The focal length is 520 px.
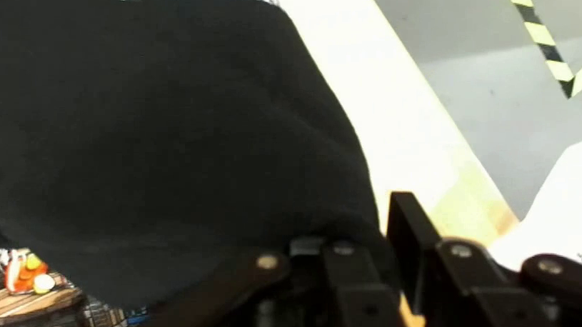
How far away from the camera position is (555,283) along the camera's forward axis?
0.381 ft

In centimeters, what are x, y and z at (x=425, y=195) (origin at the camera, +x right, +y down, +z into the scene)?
(9.8, 2.4, 38.3)

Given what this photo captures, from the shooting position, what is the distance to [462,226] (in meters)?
0.39

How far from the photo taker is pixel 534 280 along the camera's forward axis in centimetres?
12.0

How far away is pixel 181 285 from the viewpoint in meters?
0.15

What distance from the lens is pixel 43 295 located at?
0.29 m

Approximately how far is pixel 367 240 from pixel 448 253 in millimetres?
23

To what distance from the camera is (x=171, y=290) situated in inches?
5.94

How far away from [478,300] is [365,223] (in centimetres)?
5.1

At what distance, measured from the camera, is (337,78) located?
35.3 cm

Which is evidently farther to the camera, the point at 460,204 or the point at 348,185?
the point at 460,204

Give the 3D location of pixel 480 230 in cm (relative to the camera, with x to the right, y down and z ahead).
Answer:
(14.3, 5.1, 39.9)

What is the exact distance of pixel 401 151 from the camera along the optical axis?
37.6cm

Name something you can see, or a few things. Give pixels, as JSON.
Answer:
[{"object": "black cloth", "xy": [125, 114]}]

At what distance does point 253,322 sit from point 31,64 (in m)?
0.12

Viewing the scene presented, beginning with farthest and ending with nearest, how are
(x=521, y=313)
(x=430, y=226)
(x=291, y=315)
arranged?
(x=430, y=226), (x=291, y=315), (x=521, y=313)

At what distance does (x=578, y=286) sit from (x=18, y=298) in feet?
0.92

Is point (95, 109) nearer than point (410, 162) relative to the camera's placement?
Yes
